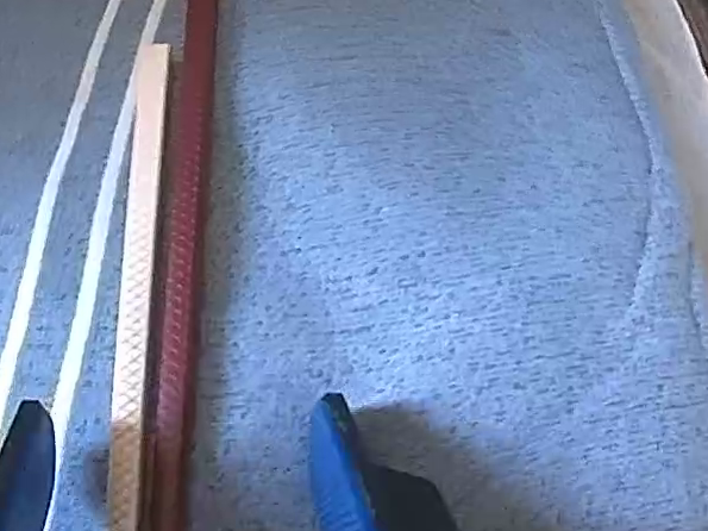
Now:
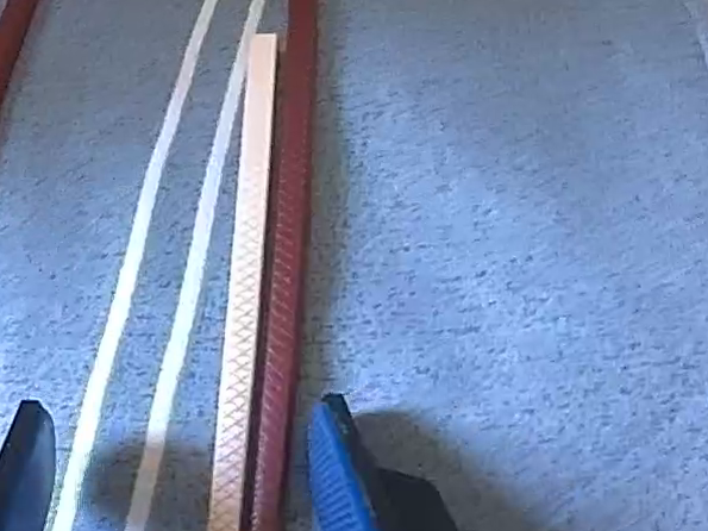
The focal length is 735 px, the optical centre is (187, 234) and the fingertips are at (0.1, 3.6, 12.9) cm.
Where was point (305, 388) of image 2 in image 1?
[201, 391]
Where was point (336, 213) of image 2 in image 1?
[229, 218]
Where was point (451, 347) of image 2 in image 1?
[343, 348]
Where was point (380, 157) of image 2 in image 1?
[272, 161]
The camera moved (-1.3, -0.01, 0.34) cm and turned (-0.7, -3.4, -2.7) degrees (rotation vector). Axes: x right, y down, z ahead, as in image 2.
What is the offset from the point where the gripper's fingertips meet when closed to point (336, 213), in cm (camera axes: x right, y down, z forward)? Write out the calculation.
In image 1: (229, 218)
Lens distortion: small
With the camera's turn undone = (229, 218) rotated by (0.7, 3.4, 2.7) degrees = (274, 212)
Shift in x = 274 - 336 = -62 px
Pixels from centre = 274 - 187 = 87 px
Depth = (focal length · move right - pixels from centre · move ahead) / shift = (735 · (-1.3) - 87 · 0.34) / (-62) = (-955.5 - 29.58) / (-62) = -985.08 / (-62) = 15.9 cm
Right of the camera = (x - centre x) · depth / focal length = (336 - 187) · 15.9 / 735 = 3.2 cm
Down from the camera = (y - centre y) · depth / focal length = (213 - 234) · 15.9 / 735 = -0.5 cm
From the fingertips = (right, down, depth) - fingertips = (3.2, -0.5, 15.9) - (0.1, 3.6, 12.9) = (3.1, -4.1, 3.0) cm
Between the fingers? no
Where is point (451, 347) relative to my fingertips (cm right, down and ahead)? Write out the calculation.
In image 1: (343, 348)
Lens distortion: too large to triangulate
Depth by eye ≈ 12.9 cm
Right of the camera ≈ 4.9 cm
Down from the camera ≈ 2.1 cm
From the fingertips = (right, down, depth) - fingertips = (4.9, 2.1, 12.9) - (0.1, 3.6, 12.9) = (4.8, -1.5, 0.0) cm
Between the fingers? maybe
